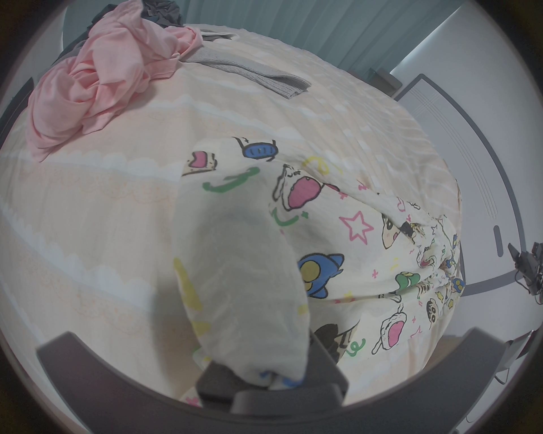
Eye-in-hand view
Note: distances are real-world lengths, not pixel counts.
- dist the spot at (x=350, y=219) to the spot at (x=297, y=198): 52 mm.
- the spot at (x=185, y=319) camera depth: 62 mm.
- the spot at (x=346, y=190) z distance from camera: 124 mm.
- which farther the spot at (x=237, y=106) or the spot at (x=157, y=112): The spot at (x=237, y=106).
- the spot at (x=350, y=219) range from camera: 117 mm.
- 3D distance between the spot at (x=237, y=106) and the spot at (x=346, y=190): 141 mm.
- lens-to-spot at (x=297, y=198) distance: 112 mm.
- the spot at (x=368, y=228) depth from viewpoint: 121 mm.
